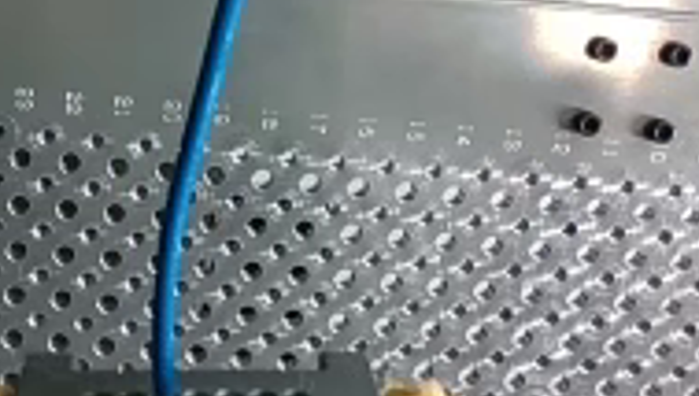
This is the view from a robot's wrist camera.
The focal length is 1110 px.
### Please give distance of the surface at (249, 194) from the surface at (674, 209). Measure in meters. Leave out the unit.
0.177

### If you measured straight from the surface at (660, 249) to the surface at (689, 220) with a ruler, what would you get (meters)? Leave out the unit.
0.017

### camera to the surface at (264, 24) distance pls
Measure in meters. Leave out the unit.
0.444

